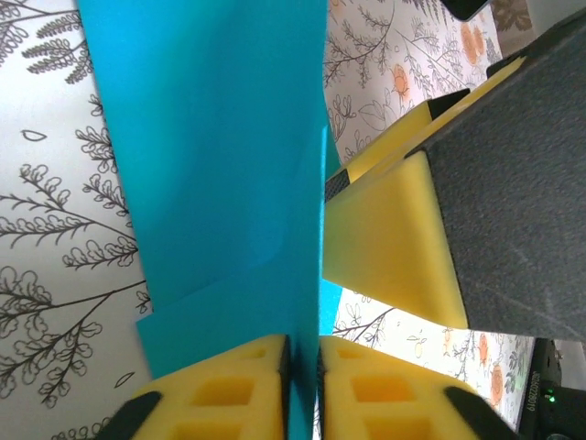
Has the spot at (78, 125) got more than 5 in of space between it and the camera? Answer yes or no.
No.
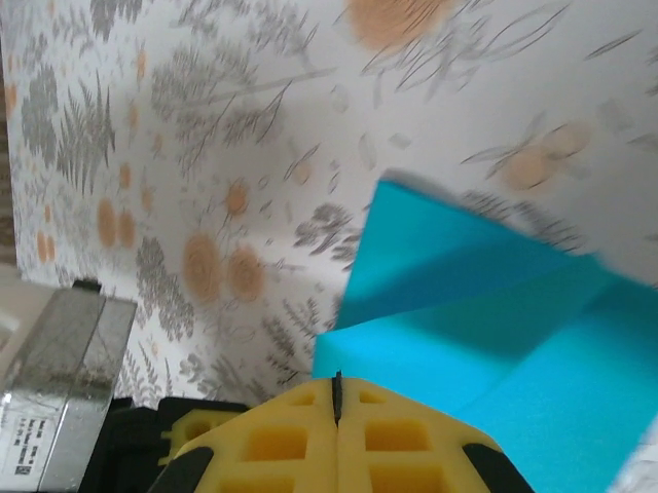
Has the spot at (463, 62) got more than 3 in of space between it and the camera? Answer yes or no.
Yes.
